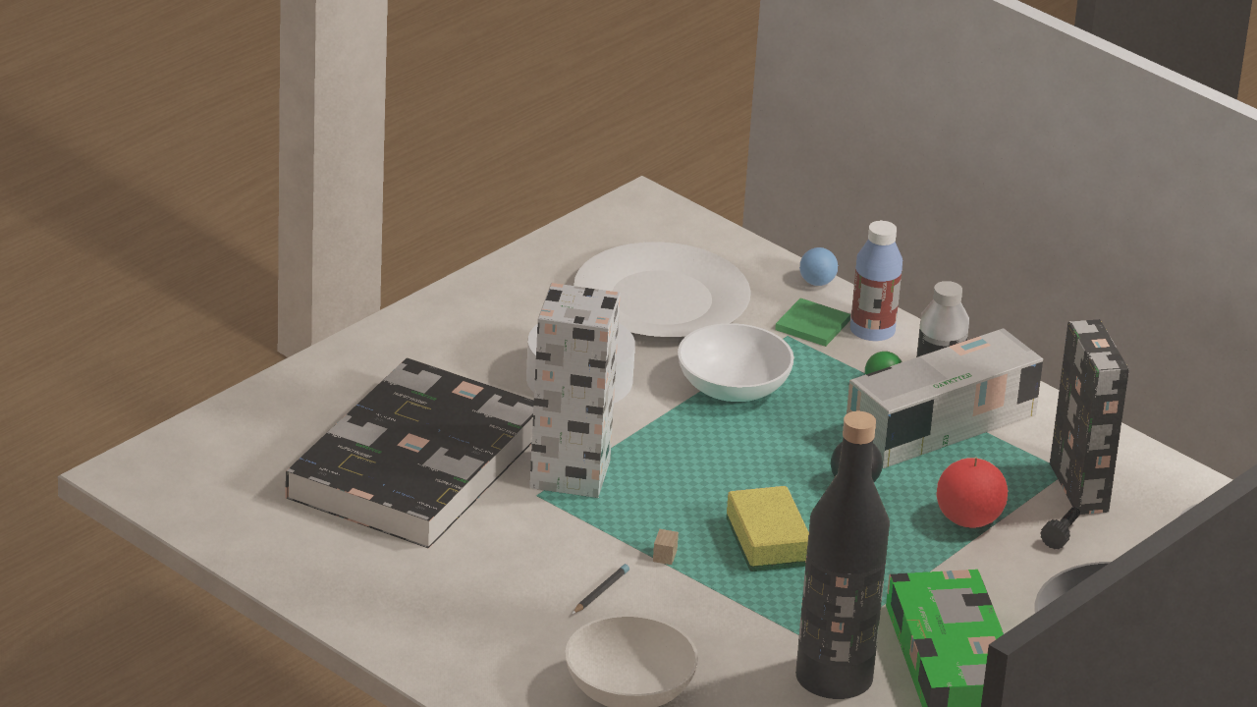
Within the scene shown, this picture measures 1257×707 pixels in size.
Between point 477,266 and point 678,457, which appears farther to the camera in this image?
point 477,266

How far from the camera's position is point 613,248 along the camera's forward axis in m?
4.68

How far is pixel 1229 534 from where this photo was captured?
3.61m

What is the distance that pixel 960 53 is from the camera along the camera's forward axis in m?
4.72

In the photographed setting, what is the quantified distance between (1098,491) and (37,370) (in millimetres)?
2084

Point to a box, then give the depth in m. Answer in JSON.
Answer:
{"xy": [574, 390], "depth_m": 4.235}

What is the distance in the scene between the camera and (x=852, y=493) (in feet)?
12.90

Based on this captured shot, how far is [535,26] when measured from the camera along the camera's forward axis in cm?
683.9

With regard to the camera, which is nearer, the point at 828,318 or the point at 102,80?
the point at 828,318

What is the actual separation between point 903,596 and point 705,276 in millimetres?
657

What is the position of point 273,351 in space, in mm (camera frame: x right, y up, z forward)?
(-509, 4, 5991)

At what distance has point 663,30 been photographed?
22.466ft

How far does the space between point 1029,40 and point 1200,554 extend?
117.5cm

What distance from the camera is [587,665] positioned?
4.05 m

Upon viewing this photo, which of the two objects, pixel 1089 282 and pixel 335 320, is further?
pixel 335 320

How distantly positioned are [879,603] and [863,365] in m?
0.58

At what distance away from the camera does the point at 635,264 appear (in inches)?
183.93

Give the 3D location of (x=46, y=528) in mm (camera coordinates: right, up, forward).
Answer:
(-780, -235, 5600)
